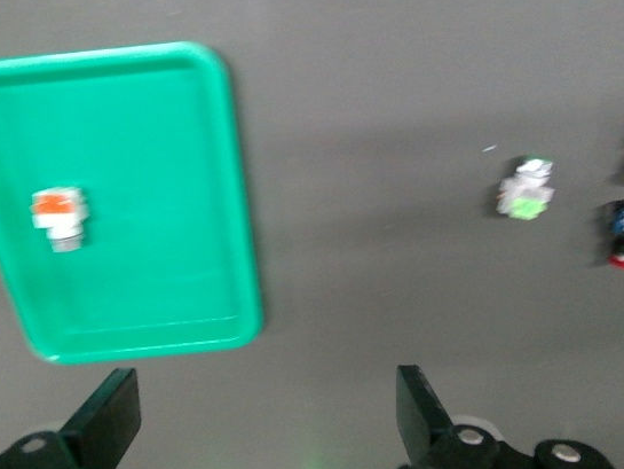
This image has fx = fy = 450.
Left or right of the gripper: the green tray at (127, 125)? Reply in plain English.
Relative to my fingers, the green tray at (127, 125) is on my left.
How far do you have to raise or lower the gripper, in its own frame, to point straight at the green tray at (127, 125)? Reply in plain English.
The gripper's vertical error to the green tray at (127, 125), expressed in its own frame, is 0.140 m up.
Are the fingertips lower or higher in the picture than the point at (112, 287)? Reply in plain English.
In the picture, the fingertips appear lower than the point at (112, 287).
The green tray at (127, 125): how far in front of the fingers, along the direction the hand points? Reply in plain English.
Along the tool axis, the green tray at (127, 125) sits beyond the tool tip by 0.291 m.
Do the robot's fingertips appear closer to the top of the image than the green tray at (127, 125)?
No.
